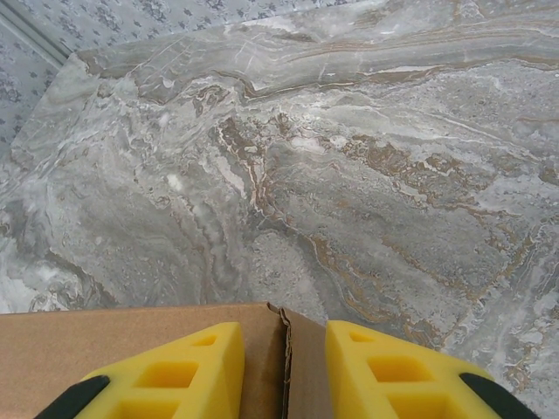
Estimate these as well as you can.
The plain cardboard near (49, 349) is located 4.0 in from the end effector's fingertips.
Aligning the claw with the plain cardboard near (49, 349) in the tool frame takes 3.6 in left and 1.4 in down.
